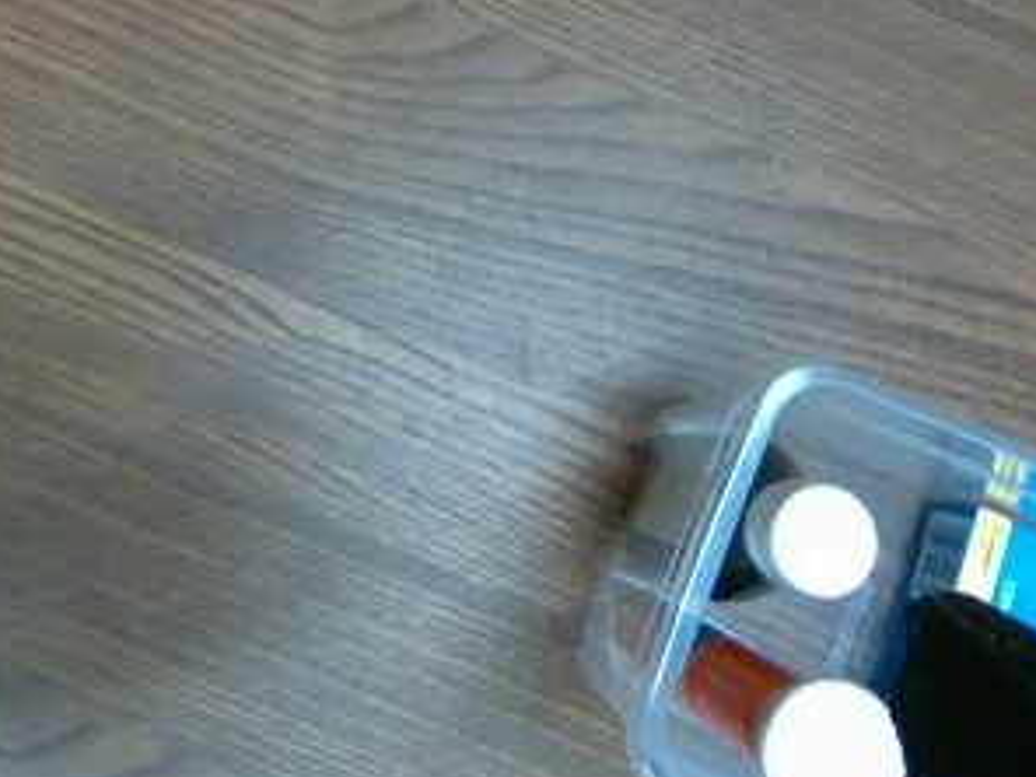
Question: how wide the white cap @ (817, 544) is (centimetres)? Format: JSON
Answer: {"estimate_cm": 3.3}

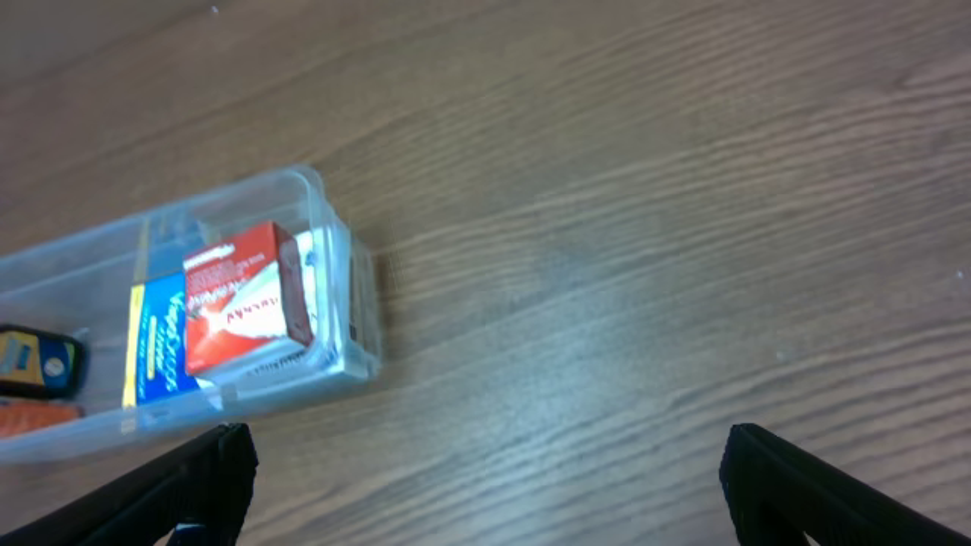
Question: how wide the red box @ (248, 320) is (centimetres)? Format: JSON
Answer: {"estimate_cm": 7.3}

